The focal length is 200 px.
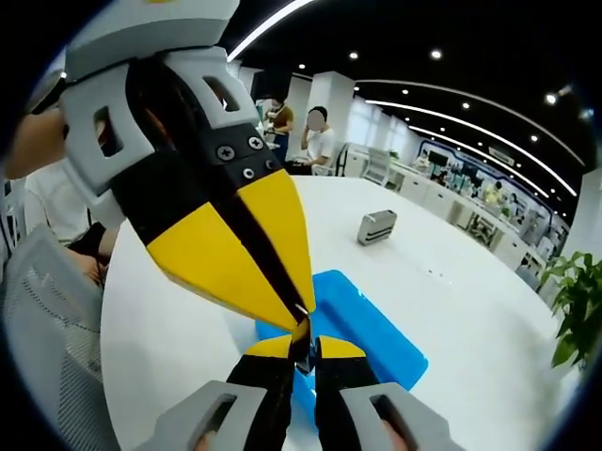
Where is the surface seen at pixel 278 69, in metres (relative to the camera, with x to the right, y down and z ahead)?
(-0.229, -1.537, 1.293)

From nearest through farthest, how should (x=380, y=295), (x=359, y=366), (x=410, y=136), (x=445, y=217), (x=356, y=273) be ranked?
(x=359, y=366)
(x=380, y=295)
(x=356, y=273)
(x=445, y=217)
(x=410, y=136)

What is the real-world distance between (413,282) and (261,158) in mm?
380

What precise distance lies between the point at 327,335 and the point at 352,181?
0.882 meters

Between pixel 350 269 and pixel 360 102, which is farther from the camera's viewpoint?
pixel 360 102

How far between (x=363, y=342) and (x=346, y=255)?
0.661 feet

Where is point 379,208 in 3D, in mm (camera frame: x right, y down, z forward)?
(278, -113, 691)

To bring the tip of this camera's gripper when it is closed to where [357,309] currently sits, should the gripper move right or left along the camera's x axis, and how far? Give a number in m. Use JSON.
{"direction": "right", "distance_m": 0.060}

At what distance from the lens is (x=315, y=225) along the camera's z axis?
476 mm

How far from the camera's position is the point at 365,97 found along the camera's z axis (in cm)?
419.8

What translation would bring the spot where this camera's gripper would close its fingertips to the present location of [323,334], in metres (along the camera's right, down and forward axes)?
(0.019, 0.055, 0.096)

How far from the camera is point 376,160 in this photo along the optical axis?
2.667 metres

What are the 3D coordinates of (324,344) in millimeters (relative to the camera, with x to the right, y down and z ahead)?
(10, 53, 88)

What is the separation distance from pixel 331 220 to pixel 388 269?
0.675ft

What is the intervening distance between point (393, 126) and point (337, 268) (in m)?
6.508

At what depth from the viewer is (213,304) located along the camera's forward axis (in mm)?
229

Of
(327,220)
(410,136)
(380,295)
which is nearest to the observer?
(380,295)

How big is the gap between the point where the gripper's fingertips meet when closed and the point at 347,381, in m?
0.069

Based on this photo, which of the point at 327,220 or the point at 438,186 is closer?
the point at 327,220

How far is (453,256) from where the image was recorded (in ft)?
1.557

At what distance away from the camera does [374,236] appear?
428 millimetres

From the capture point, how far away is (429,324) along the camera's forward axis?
25.3 centimetres

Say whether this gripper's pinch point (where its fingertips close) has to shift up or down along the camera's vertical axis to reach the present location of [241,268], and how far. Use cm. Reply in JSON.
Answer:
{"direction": "up", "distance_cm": 5.4}

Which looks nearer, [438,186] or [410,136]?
[438,186]

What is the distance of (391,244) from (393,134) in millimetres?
6293

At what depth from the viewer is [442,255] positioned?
47.0 centimetres

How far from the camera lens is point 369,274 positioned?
1.126 ft
